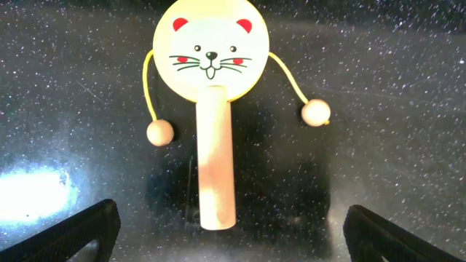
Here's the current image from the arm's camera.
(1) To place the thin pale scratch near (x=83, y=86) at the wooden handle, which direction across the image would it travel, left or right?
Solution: right
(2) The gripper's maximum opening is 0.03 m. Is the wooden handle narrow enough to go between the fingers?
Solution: Yep.
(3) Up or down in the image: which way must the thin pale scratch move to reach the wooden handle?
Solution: down
